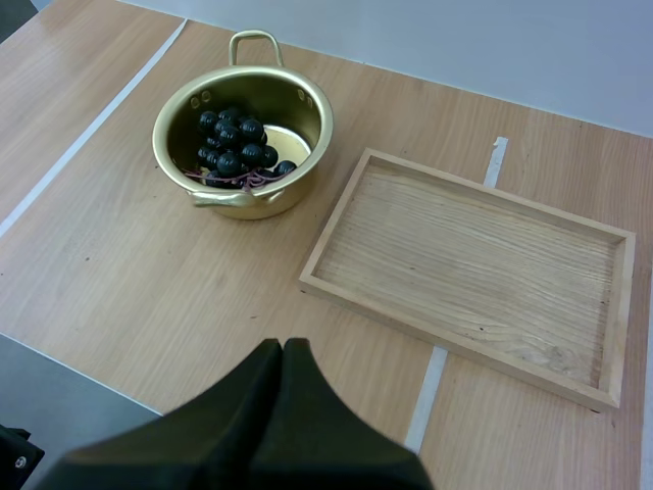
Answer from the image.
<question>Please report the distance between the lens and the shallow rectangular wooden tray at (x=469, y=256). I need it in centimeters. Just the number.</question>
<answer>36</answer>
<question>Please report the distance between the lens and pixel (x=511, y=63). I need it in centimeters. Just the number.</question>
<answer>42</answer>
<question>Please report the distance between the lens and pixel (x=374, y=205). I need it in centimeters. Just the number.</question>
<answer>39</answer>
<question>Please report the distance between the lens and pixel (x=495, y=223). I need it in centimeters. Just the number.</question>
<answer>38</answer>
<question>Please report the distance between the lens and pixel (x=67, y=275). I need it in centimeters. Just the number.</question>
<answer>38</answer>
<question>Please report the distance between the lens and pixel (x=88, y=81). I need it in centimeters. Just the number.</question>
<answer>50</answer>
